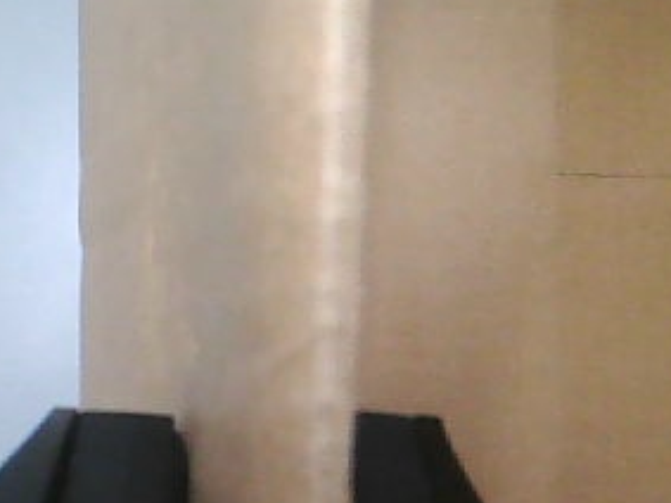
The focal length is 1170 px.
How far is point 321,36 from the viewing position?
0.295 feet

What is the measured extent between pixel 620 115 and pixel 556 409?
9.1 cm

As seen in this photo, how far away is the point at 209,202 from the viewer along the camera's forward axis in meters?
0.111

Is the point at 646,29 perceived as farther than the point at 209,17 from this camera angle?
Yes

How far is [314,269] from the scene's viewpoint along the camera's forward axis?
0.090m

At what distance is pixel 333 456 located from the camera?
0.290 feet

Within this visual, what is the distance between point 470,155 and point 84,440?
0.261 metres

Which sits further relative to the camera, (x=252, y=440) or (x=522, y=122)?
(x=522, y=122)

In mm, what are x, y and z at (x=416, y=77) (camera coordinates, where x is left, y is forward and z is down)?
(-24, 354, -52)

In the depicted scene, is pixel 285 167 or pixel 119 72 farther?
pixel 119 72

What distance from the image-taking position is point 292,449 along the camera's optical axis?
90mm

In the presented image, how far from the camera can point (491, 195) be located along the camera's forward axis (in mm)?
355

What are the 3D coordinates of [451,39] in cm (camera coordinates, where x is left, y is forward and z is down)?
(-3.5, 35.7, -6.4)

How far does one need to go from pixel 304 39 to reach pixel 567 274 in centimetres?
28.3

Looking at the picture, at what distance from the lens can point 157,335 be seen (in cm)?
13.0

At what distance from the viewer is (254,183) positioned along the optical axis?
0.321ft

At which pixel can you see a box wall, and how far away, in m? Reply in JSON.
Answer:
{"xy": [226, 138], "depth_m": 0.108}

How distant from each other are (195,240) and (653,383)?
0.264m
